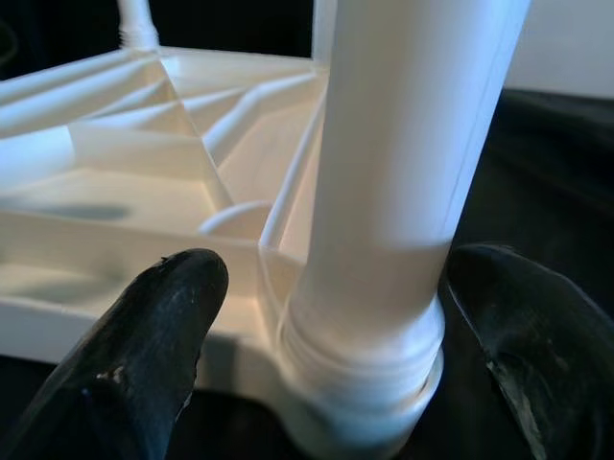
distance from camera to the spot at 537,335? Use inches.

Roughly 2.6 inches.

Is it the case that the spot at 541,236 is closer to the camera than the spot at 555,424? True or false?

False.

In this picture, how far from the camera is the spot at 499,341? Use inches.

Its depth is about 3.0 inches.

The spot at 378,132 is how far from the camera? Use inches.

About 2.9 inches.

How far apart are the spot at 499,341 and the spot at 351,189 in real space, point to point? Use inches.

Roughly 1.7 inches in a straight line.

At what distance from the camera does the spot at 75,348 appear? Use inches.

Maybe 2.5 inches.

